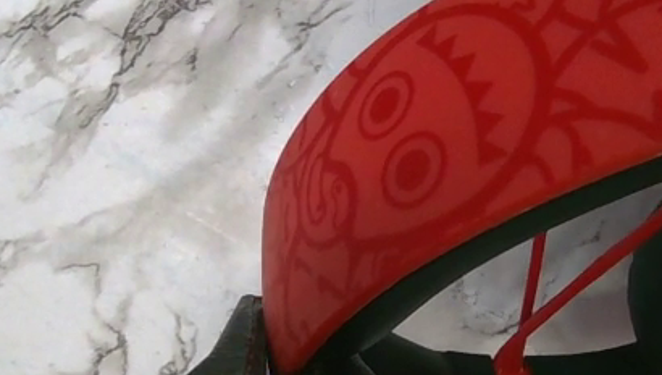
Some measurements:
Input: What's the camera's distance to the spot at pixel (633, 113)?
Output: It's 0.08 metres away.
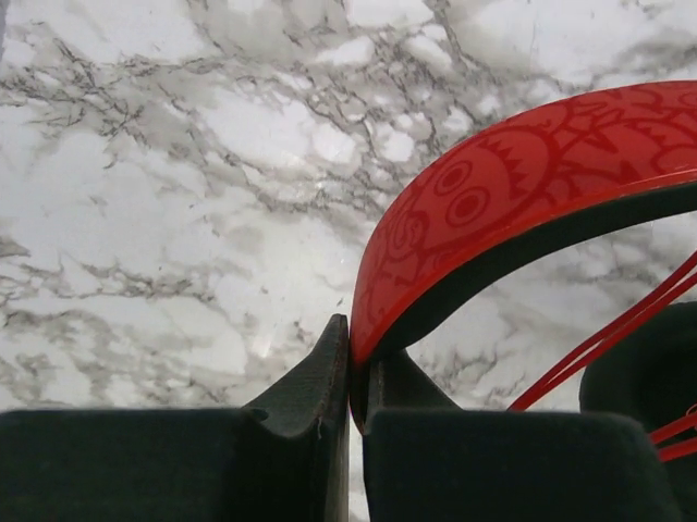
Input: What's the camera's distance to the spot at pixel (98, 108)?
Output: It's 0.35 metres away.
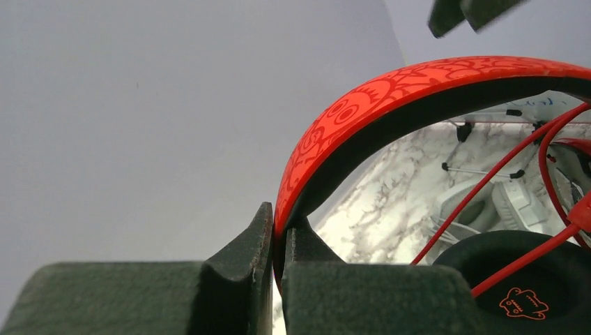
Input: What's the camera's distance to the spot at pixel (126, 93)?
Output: It's 0.50 metres away.
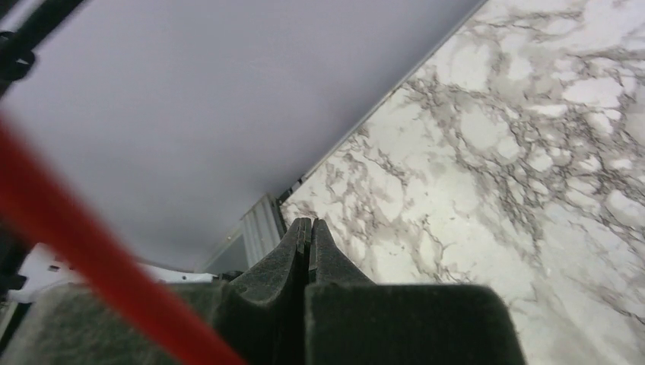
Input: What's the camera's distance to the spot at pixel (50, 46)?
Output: It's 0.46 metres away.
